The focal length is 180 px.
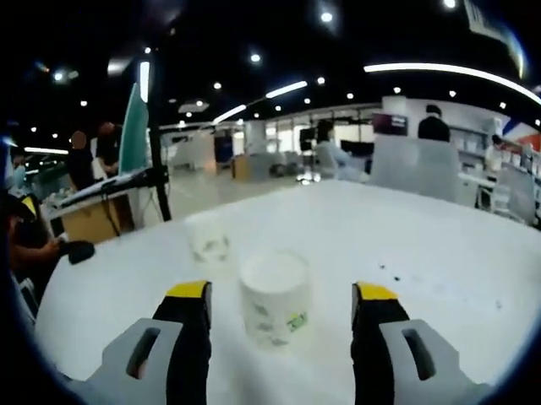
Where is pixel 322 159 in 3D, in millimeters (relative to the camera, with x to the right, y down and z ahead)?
(527, -569, 2133)

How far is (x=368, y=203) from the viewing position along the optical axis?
0.527 meters

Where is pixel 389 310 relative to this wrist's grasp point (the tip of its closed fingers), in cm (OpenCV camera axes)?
(4.2, -0.4, -6.4)

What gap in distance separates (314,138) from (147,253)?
4.466 m

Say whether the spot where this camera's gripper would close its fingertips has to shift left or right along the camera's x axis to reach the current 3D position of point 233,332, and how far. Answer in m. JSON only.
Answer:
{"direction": "left", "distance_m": 0.059}

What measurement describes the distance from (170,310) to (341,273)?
22.4 cm

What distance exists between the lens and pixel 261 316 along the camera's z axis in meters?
0.108

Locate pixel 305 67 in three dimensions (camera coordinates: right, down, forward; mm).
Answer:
(531, -2876, 2872)

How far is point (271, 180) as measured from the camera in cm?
465.4

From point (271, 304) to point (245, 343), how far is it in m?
0.081

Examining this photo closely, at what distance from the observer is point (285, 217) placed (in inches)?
17.79

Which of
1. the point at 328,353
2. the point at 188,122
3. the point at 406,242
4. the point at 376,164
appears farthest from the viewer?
the point at 188,122

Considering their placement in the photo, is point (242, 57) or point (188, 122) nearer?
point (242, 57)

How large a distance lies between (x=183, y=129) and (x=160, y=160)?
17.290 ft

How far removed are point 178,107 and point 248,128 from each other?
2227 millimetres

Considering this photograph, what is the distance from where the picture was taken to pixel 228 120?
187.38 inches

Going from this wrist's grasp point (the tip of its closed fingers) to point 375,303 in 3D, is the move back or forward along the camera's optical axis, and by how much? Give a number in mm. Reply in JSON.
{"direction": "back", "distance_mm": 55}

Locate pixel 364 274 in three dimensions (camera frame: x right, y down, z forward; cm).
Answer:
(12.1, 9.9, 22.3)

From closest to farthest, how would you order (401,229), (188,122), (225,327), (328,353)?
(328,353), (225,327), (401,229), (188,122)

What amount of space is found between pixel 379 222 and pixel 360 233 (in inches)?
3.45

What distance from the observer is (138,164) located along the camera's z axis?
0.407 m

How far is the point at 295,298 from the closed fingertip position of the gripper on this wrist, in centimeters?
2.0

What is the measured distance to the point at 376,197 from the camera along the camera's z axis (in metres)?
0.602

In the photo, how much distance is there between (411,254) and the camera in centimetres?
24.8

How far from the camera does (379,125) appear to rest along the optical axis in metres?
2.166

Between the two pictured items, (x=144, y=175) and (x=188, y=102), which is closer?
(x=144, y=175)
